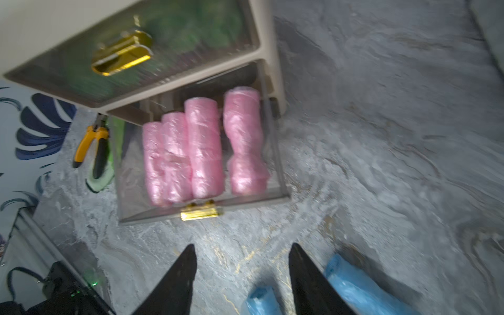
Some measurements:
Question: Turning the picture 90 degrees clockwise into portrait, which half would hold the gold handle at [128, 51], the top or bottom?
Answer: top

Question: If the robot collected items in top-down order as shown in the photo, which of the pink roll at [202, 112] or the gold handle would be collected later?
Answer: the pink roll

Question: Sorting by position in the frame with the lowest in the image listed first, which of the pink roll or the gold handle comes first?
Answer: the pink roll

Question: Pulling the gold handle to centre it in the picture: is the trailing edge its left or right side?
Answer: left

